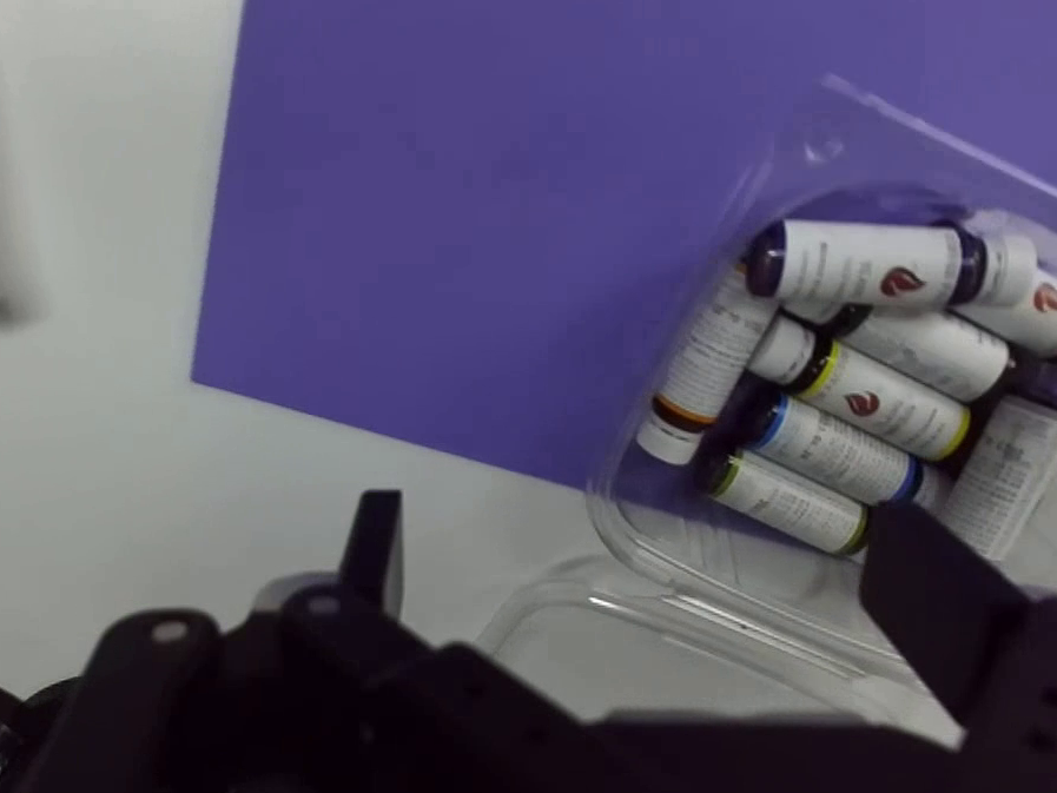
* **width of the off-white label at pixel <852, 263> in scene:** 2 centimeters
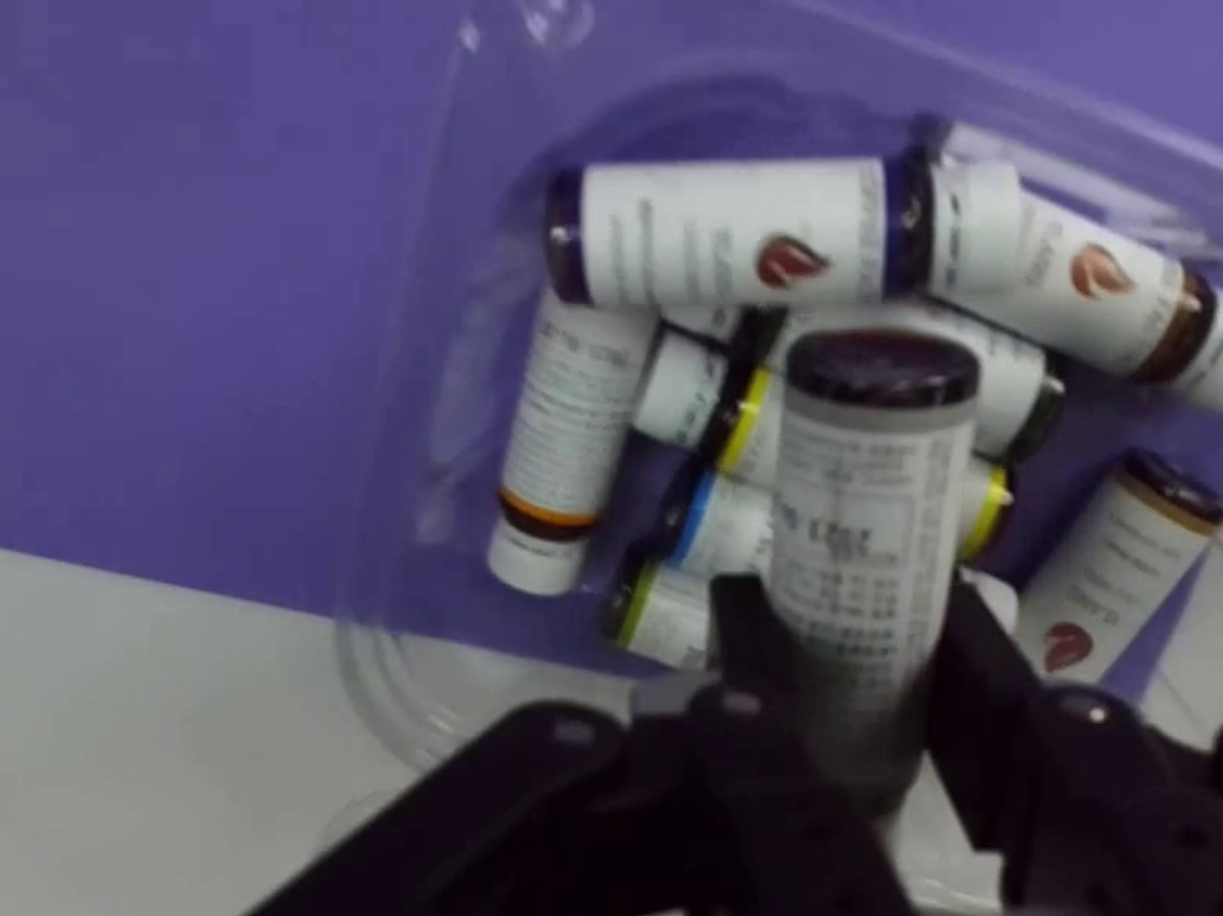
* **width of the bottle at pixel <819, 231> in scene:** 2 centimeters
